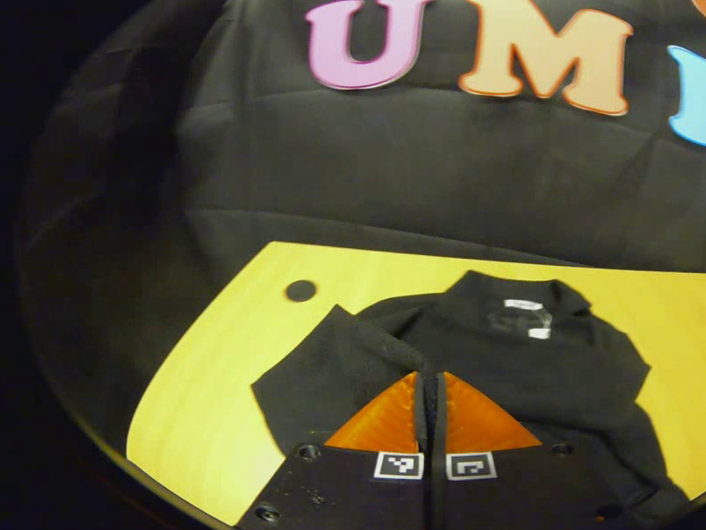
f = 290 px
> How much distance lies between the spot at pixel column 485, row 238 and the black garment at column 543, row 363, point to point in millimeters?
367
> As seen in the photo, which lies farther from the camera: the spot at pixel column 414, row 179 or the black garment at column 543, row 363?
spot at pixel column 414, row 179
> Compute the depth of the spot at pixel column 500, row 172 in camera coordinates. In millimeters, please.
455
